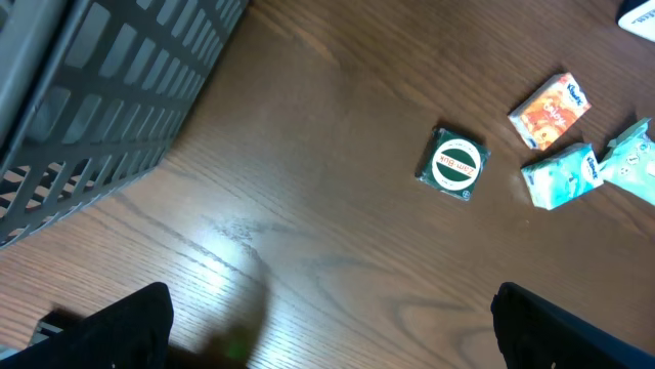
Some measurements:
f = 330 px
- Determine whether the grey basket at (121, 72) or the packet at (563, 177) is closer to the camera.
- The grey basket
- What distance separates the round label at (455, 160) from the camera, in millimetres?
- 362 millimetres
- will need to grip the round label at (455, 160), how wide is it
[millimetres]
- 54 millimetres
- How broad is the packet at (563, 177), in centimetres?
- 5.2 centimetres
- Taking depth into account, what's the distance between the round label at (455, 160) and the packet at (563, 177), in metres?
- 0.124 metres
